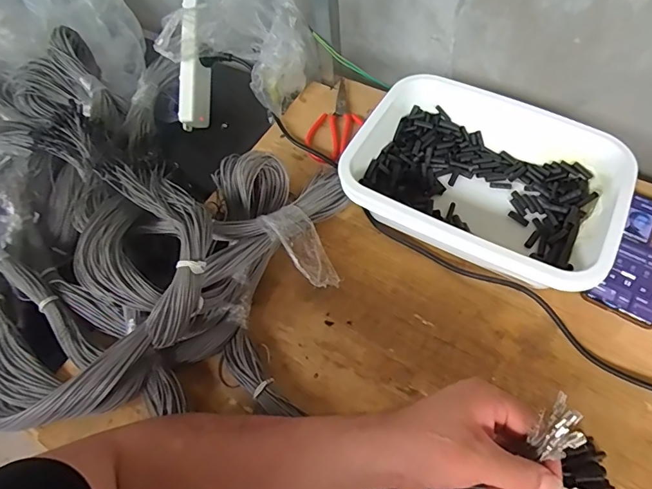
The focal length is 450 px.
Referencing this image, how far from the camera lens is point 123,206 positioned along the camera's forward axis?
53.9 centimetres

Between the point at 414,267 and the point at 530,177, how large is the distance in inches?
7.34

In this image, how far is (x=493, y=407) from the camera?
33.7 centimetres

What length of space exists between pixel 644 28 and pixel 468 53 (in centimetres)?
20.9

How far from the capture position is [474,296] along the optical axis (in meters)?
0.50

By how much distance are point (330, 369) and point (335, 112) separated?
368 millimetres

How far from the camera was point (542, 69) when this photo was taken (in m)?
0.57

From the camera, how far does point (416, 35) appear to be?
0.64m

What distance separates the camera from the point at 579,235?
484 mm

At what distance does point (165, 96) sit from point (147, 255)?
314 mm

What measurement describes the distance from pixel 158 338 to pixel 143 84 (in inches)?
17.61

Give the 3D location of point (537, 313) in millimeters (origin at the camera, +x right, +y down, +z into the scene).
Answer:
(228, 75, 477)

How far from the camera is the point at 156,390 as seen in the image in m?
0.47

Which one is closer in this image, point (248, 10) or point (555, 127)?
point (555, 127)

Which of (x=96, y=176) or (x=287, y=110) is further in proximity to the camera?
(x=287, y=110)

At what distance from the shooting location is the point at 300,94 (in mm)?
680

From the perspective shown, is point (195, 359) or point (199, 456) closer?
point (199, 456)

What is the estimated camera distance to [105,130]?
67.4cm

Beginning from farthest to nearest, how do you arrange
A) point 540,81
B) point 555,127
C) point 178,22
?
point 178,22, point 540,81, point 555,127

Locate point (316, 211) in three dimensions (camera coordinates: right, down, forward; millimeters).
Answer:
(-10, -37, 502)

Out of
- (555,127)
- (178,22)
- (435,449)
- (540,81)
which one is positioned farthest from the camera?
(178,22)

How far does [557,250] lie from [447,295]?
0.13 metres

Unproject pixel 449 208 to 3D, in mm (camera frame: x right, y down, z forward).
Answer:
(149, -44, 531)
